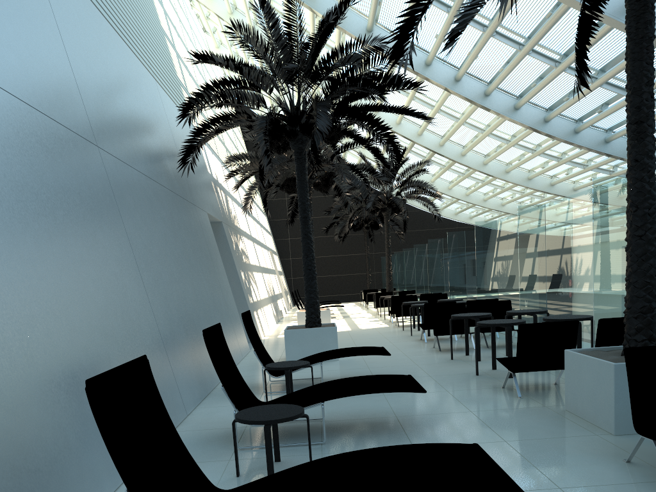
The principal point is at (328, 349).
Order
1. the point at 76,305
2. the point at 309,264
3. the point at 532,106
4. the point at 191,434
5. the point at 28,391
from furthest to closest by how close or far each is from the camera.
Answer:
1. the point at 532,106
2. the point at 309,264
3. the point at 191,434
4. the point at 76,305
5. the point at 28,391

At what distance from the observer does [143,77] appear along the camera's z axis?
32.7ft

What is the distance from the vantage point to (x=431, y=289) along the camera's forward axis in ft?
62.1

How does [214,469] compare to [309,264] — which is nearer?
[214,469]

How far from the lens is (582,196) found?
8826 millimetres

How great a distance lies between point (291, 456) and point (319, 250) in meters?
31.1

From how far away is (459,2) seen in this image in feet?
40.8

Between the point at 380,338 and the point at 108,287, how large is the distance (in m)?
9.07

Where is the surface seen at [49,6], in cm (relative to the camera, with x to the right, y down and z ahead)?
(-306, -378, 614)

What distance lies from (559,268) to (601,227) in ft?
7.70

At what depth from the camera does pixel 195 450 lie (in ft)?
17.6

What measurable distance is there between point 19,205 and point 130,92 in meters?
5.42

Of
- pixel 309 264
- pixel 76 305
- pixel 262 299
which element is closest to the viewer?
pixel 76 305

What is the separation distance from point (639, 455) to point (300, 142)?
8312mm

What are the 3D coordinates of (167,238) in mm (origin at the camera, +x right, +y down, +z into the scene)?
(-2392, -1659, 8326)

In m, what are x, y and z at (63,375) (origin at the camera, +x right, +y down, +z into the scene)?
(-1.94, 0.19, 4.10)

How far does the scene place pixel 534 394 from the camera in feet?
22.0

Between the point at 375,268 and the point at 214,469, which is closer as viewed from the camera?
the point at 214,469

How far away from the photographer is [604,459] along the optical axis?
4.36 metres

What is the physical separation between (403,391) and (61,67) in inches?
195

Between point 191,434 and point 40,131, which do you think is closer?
point 40,131

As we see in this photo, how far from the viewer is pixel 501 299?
13091 mm

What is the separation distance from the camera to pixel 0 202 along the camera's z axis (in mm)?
3919
